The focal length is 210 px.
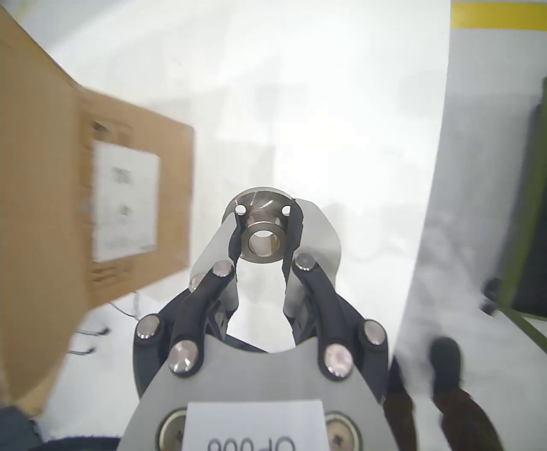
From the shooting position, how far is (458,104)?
2.095 ft

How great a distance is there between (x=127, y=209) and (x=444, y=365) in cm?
113.3

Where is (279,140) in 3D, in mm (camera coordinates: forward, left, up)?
(262, -17, 99)

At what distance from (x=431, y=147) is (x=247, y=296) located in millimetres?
298

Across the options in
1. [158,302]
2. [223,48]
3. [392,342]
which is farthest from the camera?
[158,302]

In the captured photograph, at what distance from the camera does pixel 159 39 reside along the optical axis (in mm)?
326

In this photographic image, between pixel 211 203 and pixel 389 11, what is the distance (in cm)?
31.8

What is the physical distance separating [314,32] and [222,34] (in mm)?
135

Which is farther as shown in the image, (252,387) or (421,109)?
(421,109)

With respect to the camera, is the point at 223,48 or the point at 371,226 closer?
the point at 371,226

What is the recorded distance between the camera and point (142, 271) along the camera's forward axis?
0.272m

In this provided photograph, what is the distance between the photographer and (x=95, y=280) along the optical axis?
219 mm

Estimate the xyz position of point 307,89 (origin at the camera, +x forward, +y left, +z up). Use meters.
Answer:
(0.241, -0.050, 0.153)

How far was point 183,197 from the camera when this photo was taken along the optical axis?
0.319 metres

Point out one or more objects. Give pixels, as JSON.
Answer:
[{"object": "small metal bushing", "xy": [261, 244]}]

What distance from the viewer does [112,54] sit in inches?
15.11

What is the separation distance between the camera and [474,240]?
0.662 meters

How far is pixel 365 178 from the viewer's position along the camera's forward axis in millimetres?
226
